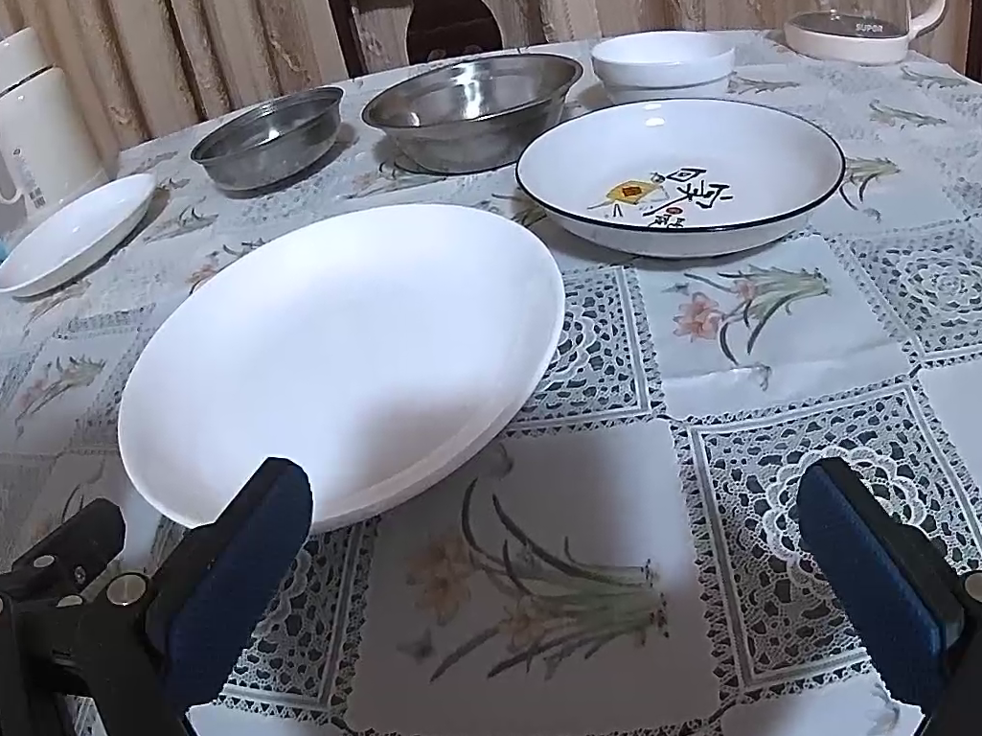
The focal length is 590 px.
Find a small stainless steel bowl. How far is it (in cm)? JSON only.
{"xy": [434, 107], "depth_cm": 45.9}
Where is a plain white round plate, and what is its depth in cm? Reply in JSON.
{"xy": [370, 345], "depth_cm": 26.6}
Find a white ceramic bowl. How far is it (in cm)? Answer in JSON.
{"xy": [56, 237], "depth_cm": 47.7}
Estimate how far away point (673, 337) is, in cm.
24.7
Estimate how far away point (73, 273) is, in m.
0.379
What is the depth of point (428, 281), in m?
0.292
